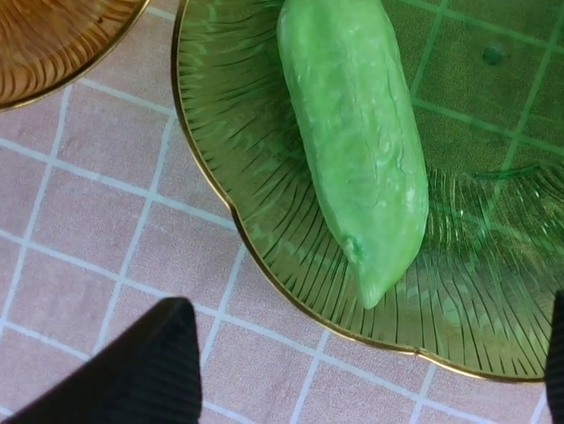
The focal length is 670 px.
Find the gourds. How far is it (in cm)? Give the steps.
Position in the image: (352, 127)
Edge pixels: (305, 152), (416, 122)
Apparent span = sqrt((416 - 305)^2 + (152 - 122)^2) = 115 px
Physical span ≈ 4.4 cm
Depth = focal length * physical span / apparent span = 670 * 4.4 / 115 = 25.6 cm
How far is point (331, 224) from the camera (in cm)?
25.8
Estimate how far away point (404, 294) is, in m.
0.278
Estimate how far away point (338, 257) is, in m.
0.280
